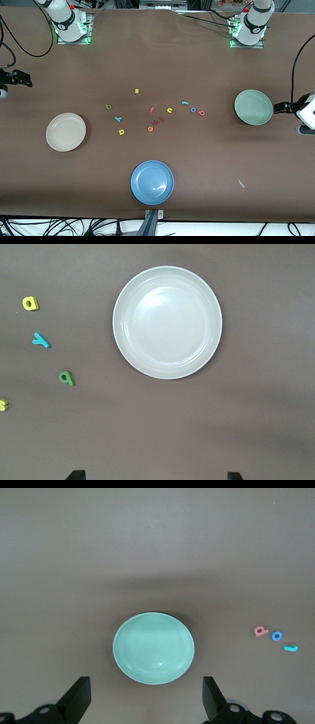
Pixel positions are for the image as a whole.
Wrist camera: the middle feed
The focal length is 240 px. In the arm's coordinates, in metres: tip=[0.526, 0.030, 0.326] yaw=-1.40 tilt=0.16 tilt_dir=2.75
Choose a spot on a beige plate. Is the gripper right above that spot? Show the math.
Beige plate: at (167, 321)
Spot straight below the gripper: (181, 378)
Gap right in the image ≈ -0.026 m
Gap up in the image ≈ 0.110 m
Image right, in the arm's axes = (cos(yaw), sin(yaw)) = (cos(-1.40), sin(-1.40)) = (0.170, -0.985)
Image up, in the arm's axes = (-sin(yaw), cos(yaw)) = (0.985, 0.170)
Move = gap right · image right + gap up · image up = -0.026 · (0.170, -0.985) + 0.110 · (0.985, 0.170) = (0.104, 0.044) m
New position = tip + move = (0.526, 0.030) + (0.104, 0.044) = (0.630, 0.074) m
Distance to move = √(0.104² + 0.044²) = 0.113 m
Lined up (within 0.02 m)? 0.113 ≥ 0.02, so no
